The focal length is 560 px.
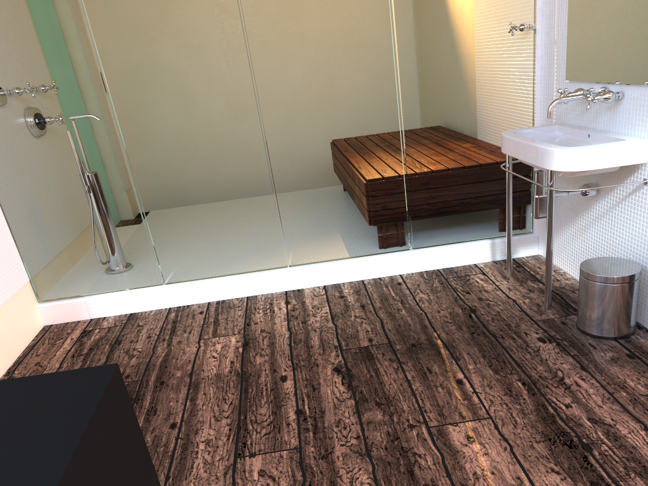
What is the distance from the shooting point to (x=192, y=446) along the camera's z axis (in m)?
1.92

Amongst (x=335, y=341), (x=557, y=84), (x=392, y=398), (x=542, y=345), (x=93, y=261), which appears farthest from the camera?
(x=93, y=261)

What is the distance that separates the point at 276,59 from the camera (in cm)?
266

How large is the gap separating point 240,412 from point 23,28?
6.42 ft

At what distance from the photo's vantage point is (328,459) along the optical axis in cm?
178

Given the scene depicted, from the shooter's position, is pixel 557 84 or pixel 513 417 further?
pixel 557 84

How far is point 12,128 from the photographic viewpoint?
2.65m

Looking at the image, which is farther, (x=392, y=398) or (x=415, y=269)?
(x=415, y=269)

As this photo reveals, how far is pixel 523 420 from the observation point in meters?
1.84

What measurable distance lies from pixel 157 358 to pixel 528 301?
1730mm

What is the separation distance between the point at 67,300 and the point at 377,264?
5.50ft

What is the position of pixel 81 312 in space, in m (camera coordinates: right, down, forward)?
(-1.31, 0.25, 3.02)

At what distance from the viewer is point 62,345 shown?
278 cm

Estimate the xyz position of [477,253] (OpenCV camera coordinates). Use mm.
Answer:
(850, -66, 3106)

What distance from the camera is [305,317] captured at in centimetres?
275

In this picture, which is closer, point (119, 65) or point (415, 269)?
point (119, 65)

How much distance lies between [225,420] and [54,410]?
1322 millimetres

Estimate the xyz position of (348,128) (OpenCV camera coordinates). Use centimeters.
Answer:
(13, -68, 280)

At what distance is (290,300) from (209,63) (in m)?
1.23

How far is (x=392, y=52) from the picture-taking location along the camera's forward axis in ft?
8.85

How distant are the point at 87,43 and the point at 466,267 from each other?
219 cm

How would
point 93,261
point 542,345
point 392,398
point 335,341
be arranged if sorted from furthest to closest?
1. point 93,261
2. point 335,341
3. point 542,345
4. point 392,398

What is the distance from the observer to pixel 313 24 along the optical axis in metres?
2.62
